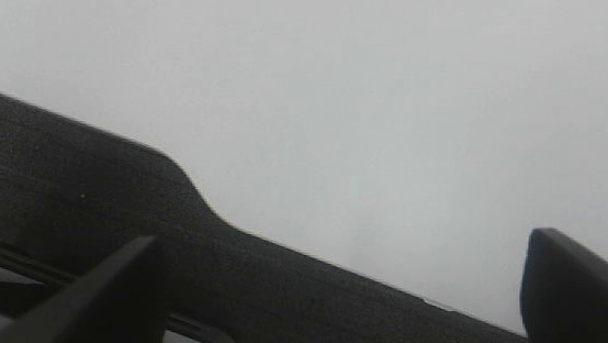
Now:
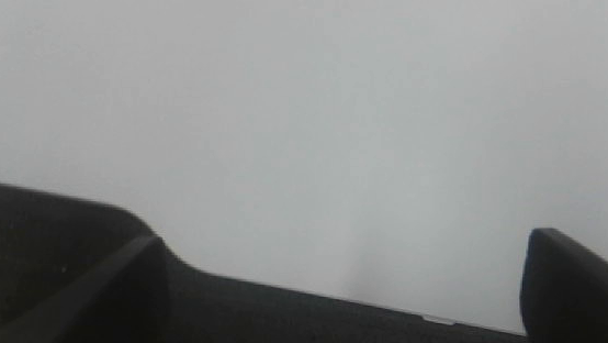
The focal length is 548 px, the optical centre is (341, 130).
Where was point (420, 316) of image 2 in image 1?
[421, 298]
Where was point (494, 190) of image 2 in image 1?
[513, 188]
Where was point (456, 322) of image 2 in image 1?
[454, 310]
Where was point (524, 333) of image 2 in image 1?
[521, 332]
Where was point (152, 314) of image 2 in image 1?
on the gripper
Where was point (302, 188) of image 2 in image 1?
[324, 155]
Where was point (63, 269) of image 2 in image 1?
[81, 196]
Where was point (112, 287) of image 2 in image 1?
on the gripper
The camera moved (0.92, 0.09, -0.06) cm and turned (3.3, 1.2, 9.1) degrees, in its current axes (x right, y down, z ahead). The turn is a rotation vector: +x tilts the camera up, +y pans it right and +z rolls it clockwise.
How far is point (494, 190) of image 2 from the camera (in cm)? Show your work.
In image 1: (513, 188)
Lens distortion: small
Without the rotation = (513, 188) rotated by (-3.3, -1.2, -9.1) degrees = (511, 192)
Disparity in x = 511 − 494 = 17 px
Pixels from centre = 511 − 341 = 170 px
Depth = (focal length × move right − pixels from centre × move ahead) ÷ disparity = (548 × 0.92 − 170 × (-0.06)) ÷ 17 = (504.16 − (-10.2)) ÷ 17 = 514.36 ÷ 17 = 30.3 cm
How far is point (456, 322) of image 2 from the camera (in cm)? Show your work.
In image 1: (454, 310)
Lens distortion: small
Without the rotation = (454, 310) rotated by (-3.3, -1.2, -9.1) degrees = (474, 325)
Disparity in x = 474 − 456 = 18 px
Pixels from centre = 474 − 341 = 133 px
Depth = (focal length × move right − pixels from centre × move ahead) ÷ disparity = (548 × 0.92 − 133 × (-0.06)) ÷ 18 = (504.16 − (-7.98)) ÷ 18 = 512.14 ÷ 18 = 28.5 cm
